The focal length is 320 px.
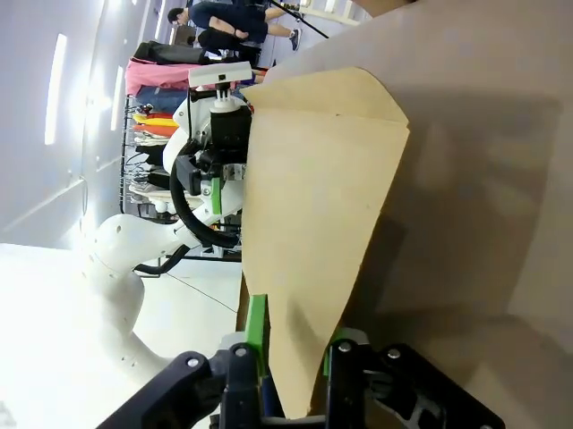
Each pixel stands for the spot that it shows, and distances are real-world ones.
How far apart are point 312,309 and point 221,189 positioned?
0.238 metres

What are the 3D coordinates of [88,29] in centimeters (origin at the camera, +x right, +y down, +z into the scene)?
(-234.0, -224.3, 282.4)

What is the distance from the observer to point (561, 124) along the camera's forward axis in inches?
3.91

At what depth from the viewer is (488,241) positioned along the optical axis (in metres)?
0.144

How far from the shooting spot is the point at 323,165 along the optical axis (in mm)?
176

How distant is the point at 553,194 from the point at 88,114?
447.4 cm

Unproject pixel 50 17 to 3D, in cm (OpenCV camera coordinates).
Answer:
(-219.0, -188.1, 197.4)

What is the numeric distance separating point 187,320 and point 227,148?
4.906ft

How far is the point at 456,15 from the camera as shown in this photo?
15.6cm

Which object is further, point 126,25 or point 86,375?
point 126,25

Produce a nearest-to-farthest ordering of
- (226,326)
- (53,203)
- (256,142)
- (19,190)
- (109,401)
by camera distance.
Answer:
(256,142) < (109,401) < (226,326) < (19,190) < (53,203)

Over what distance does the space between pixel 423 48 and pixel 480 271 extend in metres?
0.154

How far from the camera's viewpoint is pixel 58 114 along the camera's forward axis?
8.796 feet

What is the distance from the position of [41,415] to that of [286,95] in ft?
4.632

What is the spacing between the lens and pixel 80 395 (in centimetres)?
99.0

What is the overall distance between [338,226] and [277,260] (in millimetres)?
82

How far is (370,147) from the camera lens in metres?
0.136

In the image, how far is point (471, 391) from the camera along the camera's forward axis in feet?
0.455

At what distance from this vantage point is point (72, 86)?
2866 millimetres

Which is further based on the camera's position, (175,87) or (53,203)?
(53,203)

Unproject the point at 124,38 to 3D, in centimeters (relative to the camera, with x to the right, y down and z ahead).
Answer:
(-256.3, -285.3, 407.6)

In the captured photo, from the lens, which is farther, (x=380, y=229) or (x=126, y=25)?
(x=126, y=25)

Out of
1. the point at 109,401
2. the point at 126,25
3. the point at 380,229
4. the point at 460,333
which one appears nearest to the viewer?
the point at 460,333
